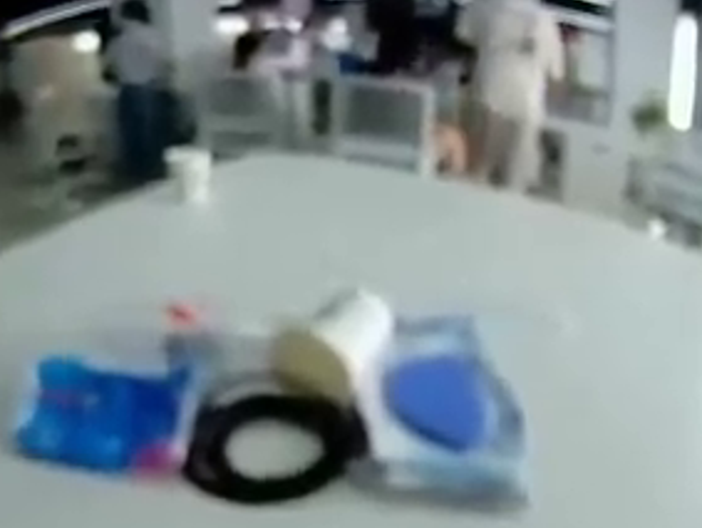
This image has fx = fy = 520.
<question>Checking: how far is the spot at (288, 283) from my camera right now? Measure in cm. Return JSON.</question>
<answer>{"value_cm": 58}</answer>
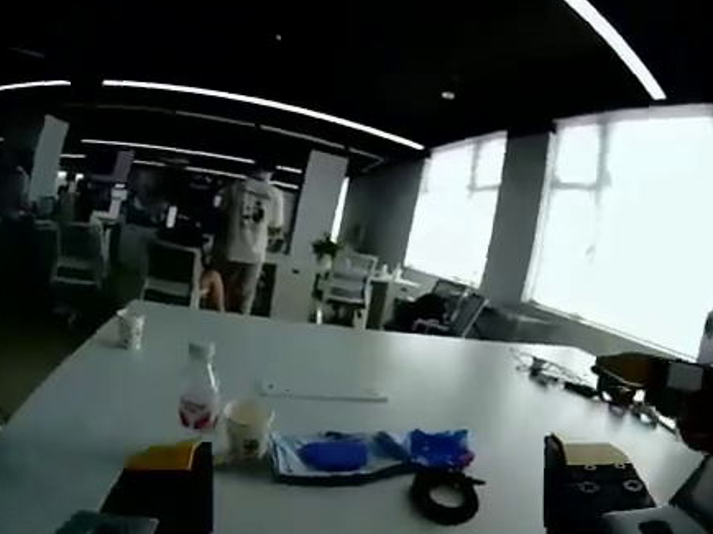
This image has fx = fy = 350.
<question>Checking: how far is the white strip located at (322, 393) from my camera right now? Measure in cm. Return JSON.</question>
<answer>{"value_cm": 72}</answer>
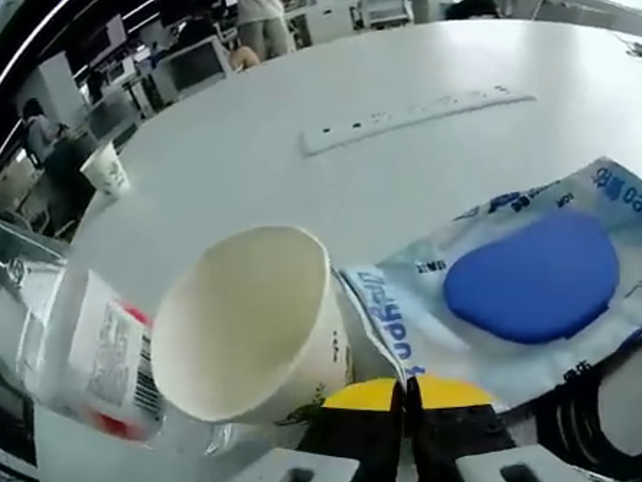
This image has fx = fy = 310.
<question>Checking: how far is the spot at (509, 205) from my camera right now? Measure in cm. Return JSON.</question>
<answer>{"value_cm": 17}</answer>
